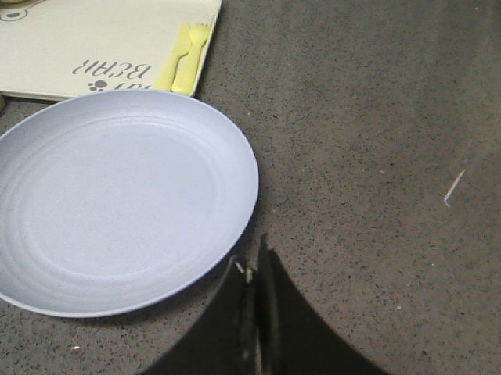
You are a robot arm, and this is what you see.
The along-axis distance from the fingertips to the plate at (129, 185) works out to 0.215 m.
The side of the gripper that the plate at (129, 185) is on is the left.
